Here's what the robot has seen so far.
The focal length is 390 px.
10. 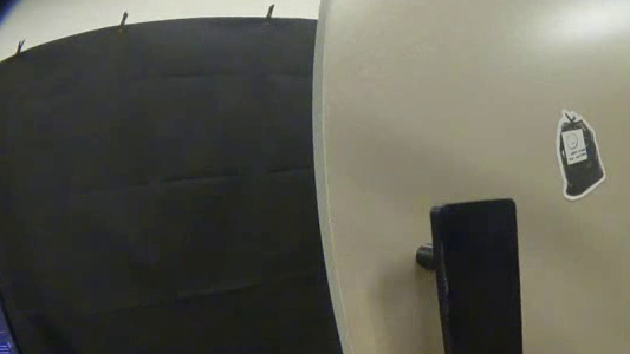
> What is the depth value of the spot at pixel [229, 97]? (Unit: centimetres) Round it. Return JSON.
{"result_cm": 124}
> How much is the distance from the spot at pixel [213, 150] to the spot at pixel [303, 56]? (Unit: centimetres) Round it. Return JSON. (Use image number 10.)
{"result_cm": 47}
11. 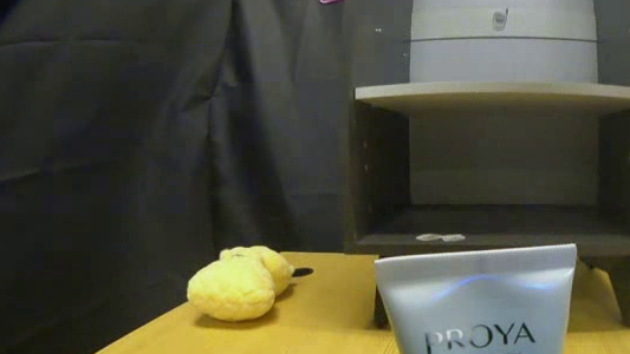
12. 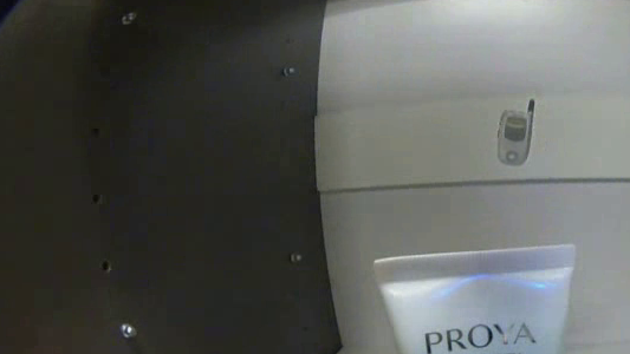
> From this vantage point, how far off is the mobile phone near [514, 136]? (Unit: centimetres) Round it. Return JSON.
{"result_cm": 26}
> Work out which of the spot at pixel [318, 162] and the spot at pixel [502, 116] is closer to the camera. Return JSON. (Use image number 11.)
{"result": "spot at pixel [502, 116]"}
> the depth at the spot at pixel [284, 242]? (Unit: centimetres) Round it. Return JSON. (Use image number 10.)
{"result_cm": 119}
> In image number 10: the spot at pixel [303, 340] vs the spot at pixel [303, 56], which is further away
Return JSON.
{"result": "spot at pixel [303, 56]"}
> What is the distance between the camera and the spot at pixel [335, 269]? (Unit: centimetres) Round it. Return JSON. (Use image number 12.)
{"result_cm": 32}
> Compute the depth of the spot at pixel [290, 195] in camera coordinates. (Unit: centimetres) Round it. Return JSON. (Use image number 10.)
{"result_cm": 123}
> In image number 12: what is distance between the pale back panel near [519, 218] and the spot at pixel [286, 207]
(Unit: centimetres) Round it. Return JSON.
{"result_cm": 17}
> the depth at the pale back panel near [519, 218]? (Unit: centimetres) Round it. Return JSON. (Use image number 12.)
{"result_cm": 25}
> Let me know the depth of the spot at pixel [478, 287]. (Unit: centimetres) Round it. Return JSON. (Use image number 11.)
{"result_cm": 8}
